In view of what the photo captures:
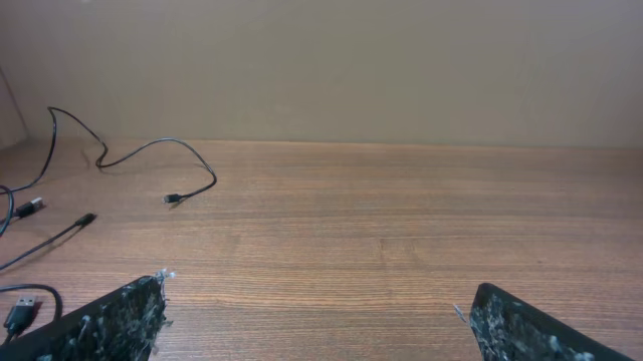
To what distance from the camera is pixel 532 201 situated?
1.525 feet

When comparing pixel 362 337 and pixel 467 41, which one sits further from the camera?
pixel 467 41

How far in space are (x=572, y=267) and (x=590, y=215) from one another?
0.135m

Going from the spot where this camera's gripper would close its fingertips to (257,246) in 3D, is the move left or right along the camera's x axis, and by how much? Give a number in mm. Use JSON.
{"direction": "left", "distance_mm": 72}

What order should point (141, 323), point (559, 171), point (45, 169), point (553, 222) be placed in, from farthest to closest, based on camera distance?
point (559, 171) → point (45, 169) → point (553, 222) → point (141, 323)

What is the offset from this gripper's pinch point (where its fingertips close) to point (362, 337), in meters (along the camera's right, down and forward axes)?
(0.034, 0.098, 0.179)

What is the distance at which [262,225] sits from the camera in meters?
0.402

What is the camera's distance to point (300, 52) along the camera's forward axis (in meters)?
0.551

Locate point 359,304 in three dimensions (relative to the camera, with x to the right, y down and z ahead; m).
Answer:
(0.034, 0.115, 0.303)

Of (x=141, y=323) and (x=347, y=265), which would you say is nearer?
(x=141, y=323)

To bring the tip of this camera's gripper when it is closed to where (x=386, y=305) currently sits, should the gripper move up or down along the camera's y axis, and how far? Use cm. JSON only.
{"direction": "down", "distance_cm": 8.2}

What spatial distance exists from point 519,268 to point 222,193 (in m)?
0.380

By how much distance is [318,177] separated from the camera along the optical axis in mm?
506

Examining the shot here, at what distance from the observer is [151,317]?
0.089 m

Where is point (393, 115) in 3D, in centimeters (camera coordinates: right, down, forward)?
(13.2, -12.2, 60.7)

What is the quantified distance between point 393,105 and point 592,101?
0.367m

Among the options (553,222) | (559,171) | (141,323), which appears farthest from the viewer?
(559,171)

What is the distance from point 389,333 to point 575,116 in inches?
23.19

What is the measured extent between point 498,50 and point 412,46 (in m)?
0.148

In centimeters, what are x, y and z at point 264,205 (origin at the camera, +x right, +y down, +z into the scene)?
(-7.8, 3.2, 43.9)

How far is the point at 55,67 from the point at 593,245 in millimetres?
850

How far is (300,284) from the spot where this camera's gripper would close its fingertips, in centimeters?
23.9

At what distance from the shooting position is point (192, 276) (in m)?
0.327

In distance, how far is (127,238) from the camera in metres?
0.373

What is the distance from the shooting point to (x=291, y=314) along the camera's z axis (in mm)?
293

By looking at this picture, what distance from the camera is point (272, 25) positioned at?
530 mm

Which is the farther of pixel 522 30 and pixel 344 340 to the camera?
pixel 522 30
